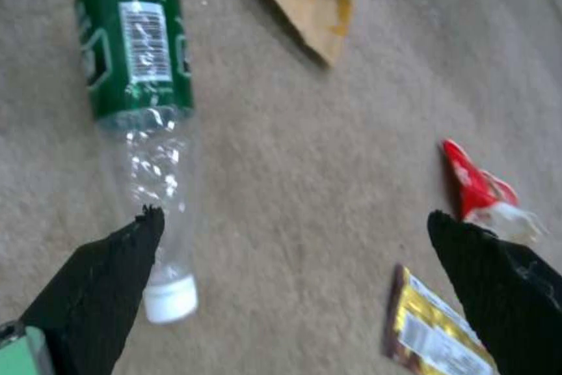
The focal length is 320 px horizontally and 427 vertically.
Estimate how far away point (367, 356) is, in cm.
30.6
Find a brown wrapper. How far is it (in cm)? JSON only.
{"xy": [431, 340], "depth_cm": 34.2}
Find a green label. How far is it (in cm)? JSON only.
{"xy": [132, 31], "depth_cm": 16.4}
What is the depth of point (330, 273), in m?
0.296
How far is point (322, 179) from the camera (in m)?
0.306
